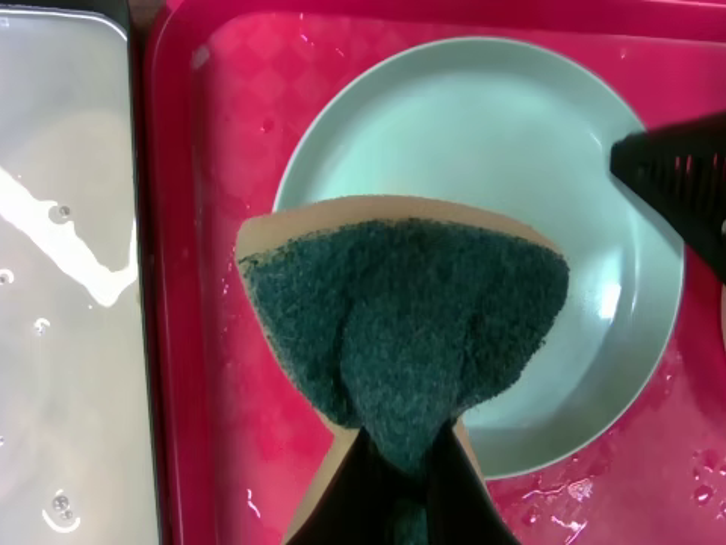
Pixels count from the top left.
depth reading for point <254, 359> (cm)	21.1
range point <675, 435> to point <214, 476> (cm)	22.6
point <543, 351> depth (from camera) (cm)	22.4
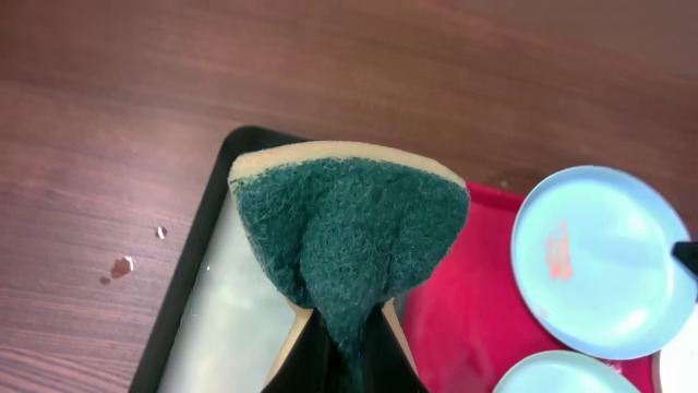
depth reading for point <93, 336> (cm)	28.6
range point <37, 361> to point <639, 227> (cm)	56.6
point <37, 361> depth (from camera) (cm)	27.5
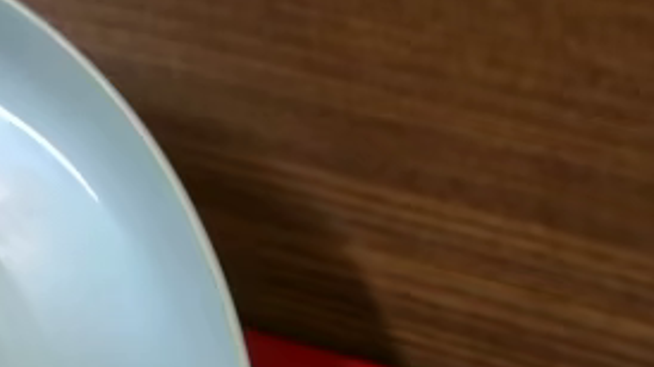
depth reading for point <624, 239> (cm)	14.6
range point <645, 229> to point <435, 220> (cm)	3.8
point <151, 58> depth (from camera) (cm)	16.0
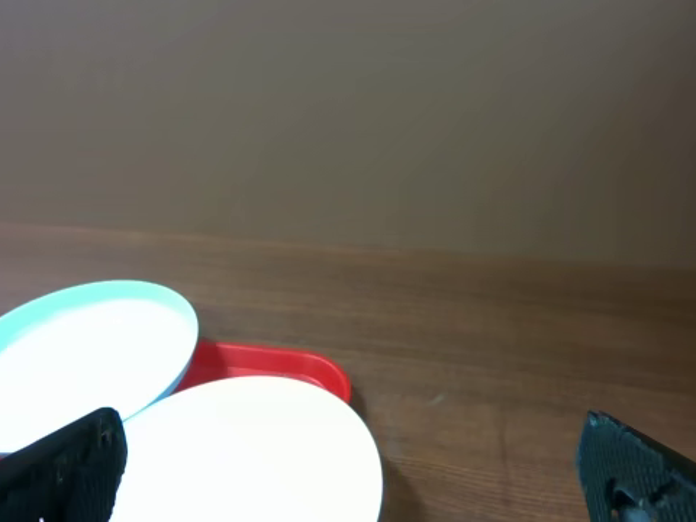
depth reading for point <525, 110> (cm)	52.1
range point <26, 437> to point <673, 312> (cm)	58.3
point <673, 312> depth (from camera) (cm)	48.1
